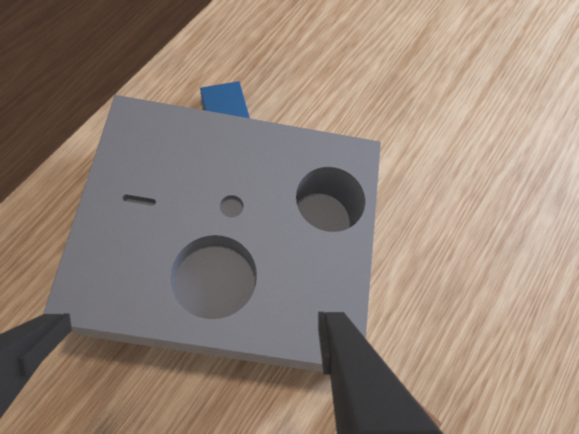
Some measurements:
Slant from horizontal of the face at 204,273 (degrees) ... 0
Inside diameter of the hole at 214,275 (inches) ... 1.9
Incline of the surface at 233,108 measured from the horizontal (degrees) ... 0
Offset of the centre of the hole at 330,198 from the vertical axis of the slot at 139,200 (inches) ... 4.5
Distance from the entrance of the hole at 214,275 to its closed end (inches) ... 0.7
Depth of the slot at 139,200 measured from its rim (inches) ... 0.3
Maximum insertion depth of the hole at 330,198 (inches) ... 1.7
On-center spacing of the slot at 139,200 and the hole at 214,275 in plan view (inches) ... 2.5
